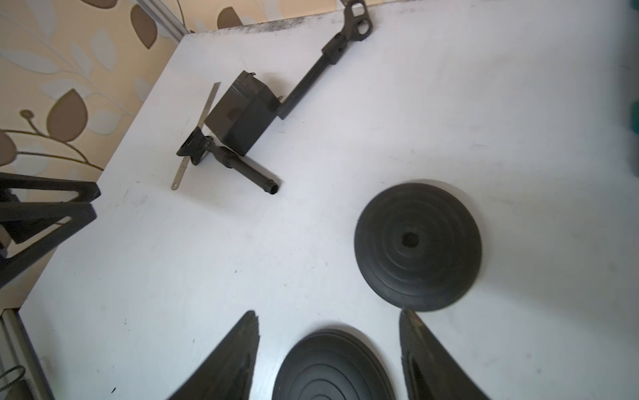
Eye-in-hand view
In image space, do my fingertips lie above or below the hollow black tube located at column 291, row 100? The fingertips appear below the hollow black tube located at column 291, row 100 in the shot.
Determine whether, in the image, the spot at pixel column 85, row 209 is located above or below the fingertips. In the image, the spot at pixel column 85, row 209 is above the fingertips.
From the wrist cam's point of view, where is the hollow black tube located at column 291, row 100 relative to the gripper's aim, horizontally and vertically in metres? Move 0.053 m left and 0.057 m up.
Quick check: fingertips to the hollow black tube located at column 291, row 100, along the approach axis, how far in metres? About 0.301 m along the axis.
